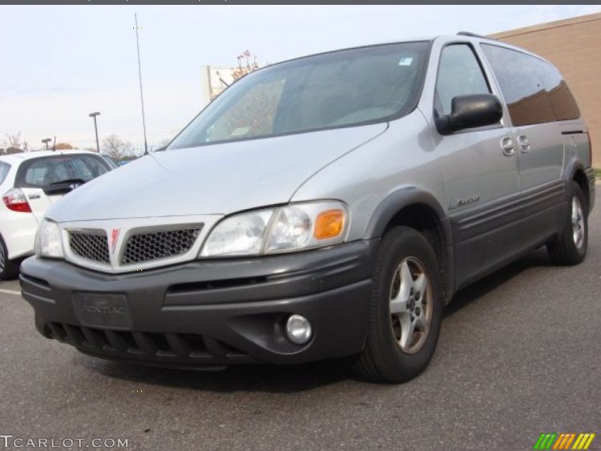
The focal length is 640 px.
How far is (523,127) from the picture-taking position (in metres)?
4.70

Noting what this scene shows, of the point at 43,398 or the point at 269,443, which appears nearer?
the point at 269,443

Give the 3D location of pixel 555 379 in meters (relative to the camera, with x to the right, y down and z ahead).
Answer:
(1.24, 0.75, 3.13)

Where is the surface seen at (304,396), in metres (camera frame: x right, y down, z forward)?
(0.02, 0.83, 3.10)

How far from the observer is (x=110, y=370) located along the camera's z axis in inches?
146

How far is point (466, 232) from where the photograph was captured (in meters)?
3.76

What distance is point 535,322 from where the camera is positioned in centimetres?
411

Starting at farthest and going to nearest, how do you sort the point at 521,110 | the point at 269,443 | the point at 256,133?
the point at 521,110, the point at 256,133, the point at 269,443

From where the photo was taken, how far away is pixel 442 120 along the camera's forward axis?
11.9 feet

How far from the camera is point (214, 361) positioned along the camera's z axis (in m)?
2.80

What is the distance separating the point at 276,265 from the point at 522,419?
1.23 meters

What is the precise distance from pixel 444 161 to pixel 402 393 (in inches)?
52.0

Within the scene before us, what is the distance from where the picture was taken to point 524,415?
9.03ft

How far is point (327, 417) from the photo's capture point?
9.35 feet

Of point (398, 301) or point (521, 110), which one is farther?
point (521, 110)

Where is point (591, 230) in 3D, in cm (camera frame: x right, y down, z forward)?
(362, 6, 801)

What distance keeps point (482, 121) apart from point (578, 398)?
158 cm

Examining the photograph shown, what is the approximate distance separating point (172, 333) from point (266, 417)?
584 millimetres

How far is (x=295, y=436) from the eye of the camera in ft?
8.82

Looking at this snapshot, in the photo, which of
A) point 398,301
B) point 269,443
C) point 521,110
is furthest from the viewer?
point 521,110

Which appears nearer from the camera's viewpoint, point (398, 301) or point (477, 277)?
point (398, 301)

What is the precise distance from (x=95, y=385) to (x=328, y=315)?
1549 mm

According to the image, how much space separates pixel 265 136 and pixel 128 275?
1.24m
